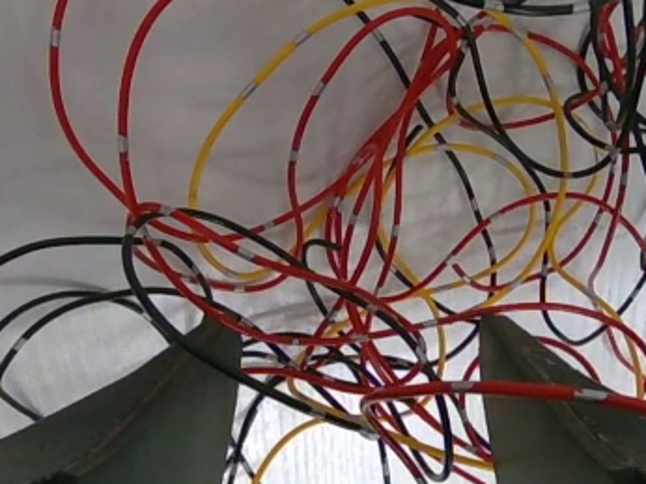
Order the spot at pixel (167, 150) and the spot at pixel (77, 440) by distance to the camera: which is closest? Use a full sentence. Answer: Of the spot at pixel (167, 150) and the spot at pixel (77, 440), the shallower in depth is the spot at pixel (77, 440).
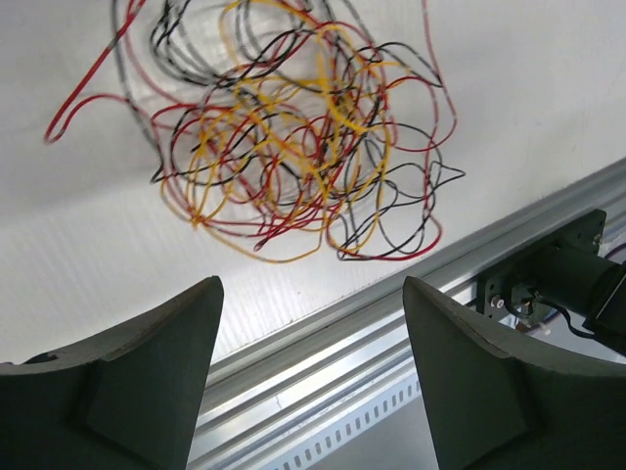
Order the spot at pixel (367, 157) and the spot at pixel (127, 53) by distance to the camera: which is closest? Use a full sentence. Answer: Of the spot at pixel (367, 157) and the spot at pixel (127, 53), the shallower in depth is the spot at pixel (127, 53).
